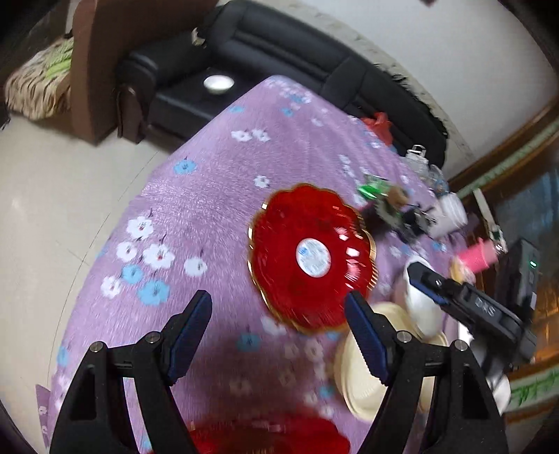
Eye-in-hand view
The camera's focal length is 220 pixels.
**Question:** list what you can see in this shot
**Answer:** A red scalloped plate with a white round spot in it, another red item at the bottom edge, cream dishes, assorted clutter on the right, a purple floral cloth, a black sofa and black gripper fingers.

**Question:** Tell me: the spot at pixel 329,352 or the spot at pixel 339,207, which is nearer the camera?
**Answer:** spot at pixel 329,352

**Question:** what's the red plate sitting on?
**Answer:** a purple cloth with white and blue flowers

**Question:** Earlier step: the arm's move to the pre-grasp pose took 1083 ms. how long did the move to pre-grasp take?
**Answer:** The move to the pre-grasp pose took 1083 ms.

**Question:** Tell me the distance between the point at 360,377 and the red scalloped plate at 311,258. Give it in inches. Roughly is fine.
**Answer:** 6

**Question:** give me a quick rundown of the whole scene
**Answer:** The gripper is over a table covered in a purple floral cloth, with a red wavy-edged plate in the middle and nothing held between the fingers. Cream-colored dishes and a jumble of small items crowd the right side. A black sofa and a pale tiled floor are visible behind the table.

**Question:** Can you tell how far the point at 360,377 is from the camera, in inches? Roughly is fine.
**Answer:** 8

